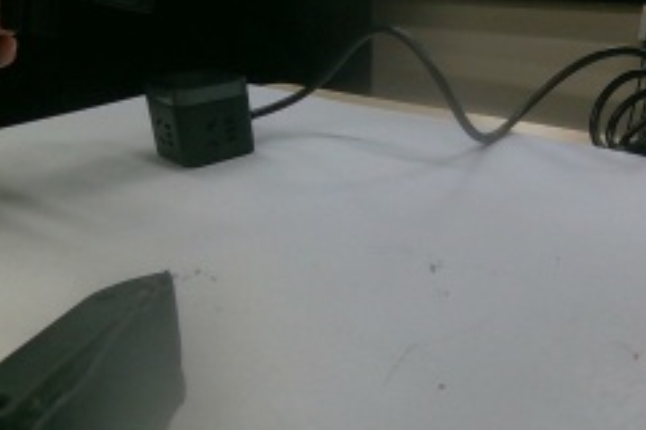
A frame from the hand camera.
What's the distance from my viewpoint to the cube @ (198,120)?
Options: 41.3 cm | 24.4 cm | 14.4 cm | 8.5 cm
41.3 cm
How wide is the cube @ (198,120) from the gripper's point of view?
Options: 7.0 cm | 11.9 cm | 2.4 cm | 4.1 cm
7.0 cm
